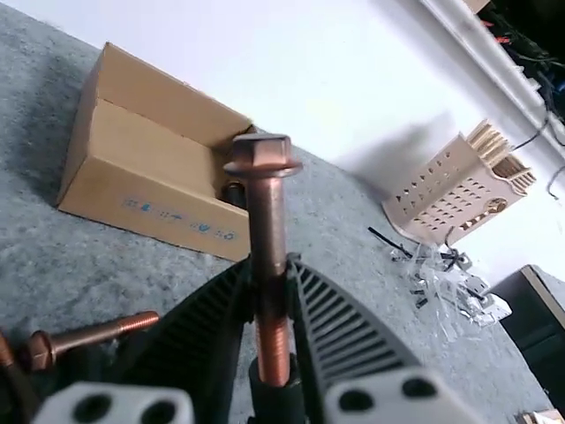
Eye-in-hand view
> What's the camera's distance to the spot at pixel (48, 187), in cm?
25.7
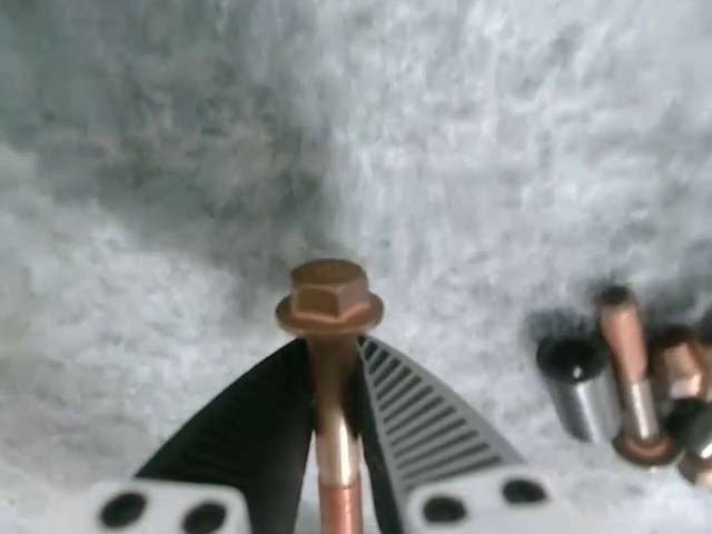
> What's the camera's distance to the copper bolt at (330, 297), in cm?
10.0
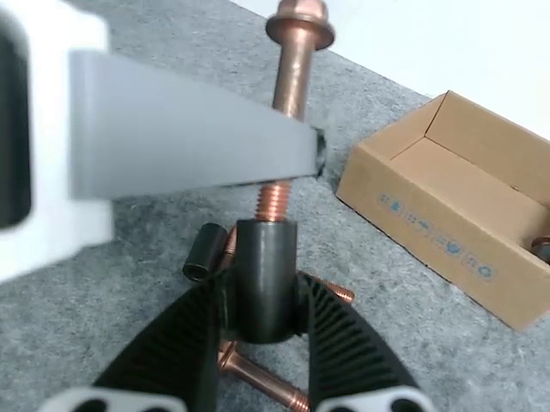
> What's the camera's distance to the spot at pixel (322, 348), in cm?
9.1
